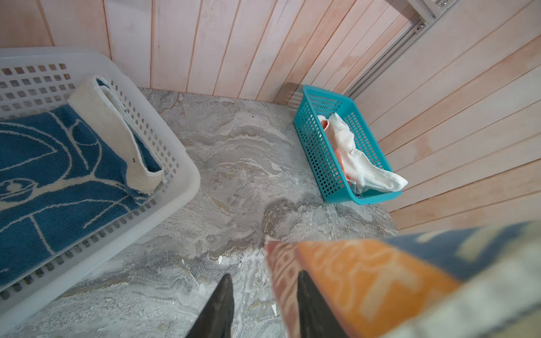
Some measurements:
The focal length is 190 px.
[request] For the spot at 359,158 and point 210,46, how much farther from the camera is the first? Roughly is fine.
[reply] About 5 inches
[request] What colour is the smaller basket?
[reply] The smaller basket is teal.
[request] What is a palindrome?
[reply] A palindrome is a word or phrase that reads the same forwards and backwards.
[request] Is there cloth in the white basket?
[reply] Yes, there is.
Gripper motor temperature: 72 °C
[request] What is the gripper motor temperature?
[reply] 72 °C
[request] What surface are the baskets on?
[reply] They are on a grey, marble-patterned surface.
